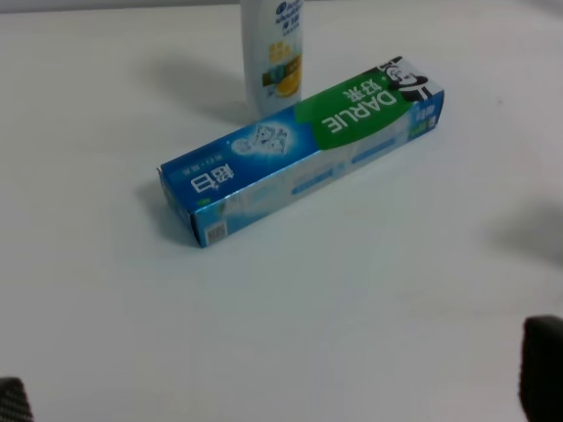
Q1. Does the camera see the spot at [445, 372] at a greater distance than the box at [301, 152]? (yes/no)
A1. No

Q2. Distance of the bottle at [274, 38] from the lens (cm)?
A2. 44.3cm

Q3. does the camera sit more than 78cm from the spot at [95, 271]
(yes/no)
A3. No

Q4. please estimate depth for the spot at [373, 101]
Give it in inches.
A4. 19.0in

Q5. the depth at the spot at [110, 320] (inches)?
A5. 16.1in

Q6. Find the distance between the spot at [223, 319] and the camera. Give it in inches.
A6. 16.1in

